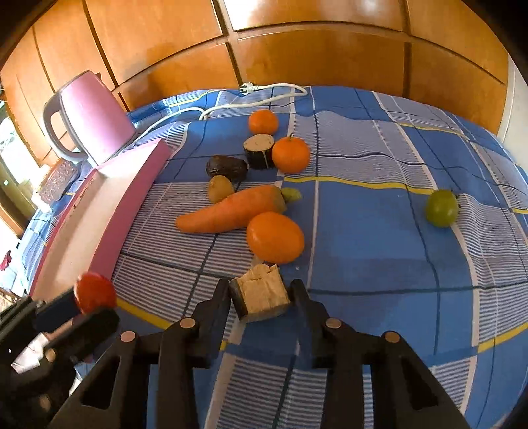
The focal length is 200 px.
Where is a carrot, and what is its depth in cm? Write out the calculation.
Location: (230, 209)
Opposite edges: (224, 199), (236, 229)
Apparent span = sqrt((236 - 224)^2 + (229 - 199)^2) = 32 px
Actual span ≈ 2.5 cm
Distance from the camera = focal length * actual span / apparent span = 200 * 2.5 / 32 = 15.6 cm
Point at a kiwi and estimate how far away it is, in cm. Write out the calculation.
Location: (220, 189)
Opposite edges: (207, 194), (230, 181)
Apparent span = sqrt((230 - 207)^2 + (194 - 181)^2) = 26 px
Actual span ≈ 2.4 cm
Distance from the camera = focal length * actual span / apparent span = 200 * 2.4 / 26 = 18.5 cm
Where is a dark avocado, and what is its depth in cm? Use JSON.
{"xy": [227, 167], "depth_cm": 18.3}
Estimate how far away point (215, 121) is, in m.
0.28
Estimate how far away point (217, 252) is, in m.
0.15
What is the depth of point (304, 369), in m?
0.09
